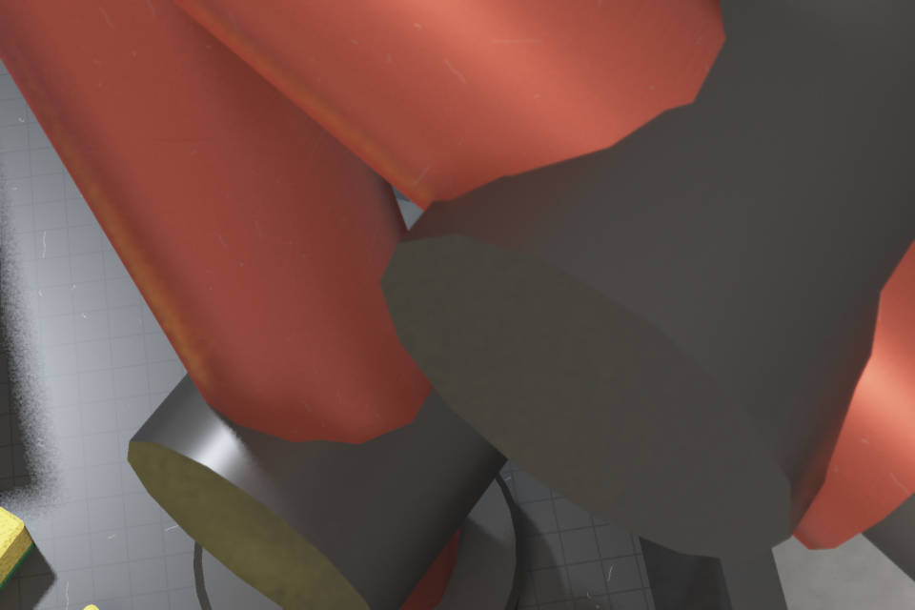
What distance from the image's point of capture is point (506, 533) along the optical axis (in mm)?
725

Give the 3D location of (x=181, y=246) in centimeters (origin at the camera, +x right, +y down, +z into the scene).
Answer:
(-7.5, -1.6, 45.7)

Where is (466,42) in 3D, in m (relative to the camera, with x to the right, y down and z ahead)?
(0.002, -0.053, 0.340)

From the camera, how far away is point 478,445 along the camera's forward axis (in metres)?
0.565

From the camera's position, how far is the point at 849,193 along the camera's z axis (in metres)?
0.351

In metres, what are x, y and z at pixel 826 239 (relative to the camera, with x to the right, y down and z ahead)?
(0.076, -0.013, 0.346)

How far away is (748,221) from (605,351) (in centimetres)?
3.9

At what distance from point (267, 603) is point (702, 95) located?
0.415 m

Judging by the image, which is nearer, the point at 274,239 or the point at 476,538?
the point at 274,239

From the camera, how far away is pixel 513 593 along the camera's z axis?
0.714 m

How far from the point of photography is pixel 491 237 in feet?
1.123

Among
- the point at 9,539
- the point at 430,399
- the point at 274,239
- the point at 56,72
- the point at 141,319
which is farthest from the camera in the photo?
the point at 141,319

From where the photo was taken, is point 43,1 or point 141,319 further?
point 141,319

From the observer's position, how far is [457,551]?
27.68 inches

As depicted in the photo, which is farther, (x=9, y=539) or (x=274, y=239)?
(x=9, y=539)

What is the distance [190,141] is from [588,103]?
124mm

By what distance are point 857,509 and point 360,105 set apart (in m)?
0.140

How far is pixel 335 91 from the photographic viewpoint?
35.4 cm

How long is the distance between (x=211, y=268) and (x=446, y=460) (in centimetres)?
12.8

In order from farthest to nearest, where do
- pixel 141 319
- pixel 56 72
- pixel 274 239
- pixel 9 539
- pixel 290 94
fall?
1. pixel 141 319
2. pixel 9 539
3. pixel 274 239
4. pixel 56 72
5. pixel 290 94

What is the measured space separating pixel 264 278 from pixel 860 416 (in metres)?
0.181

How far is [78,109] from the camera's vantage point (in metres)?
0.418

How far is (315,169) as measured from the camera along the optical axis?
454 mm
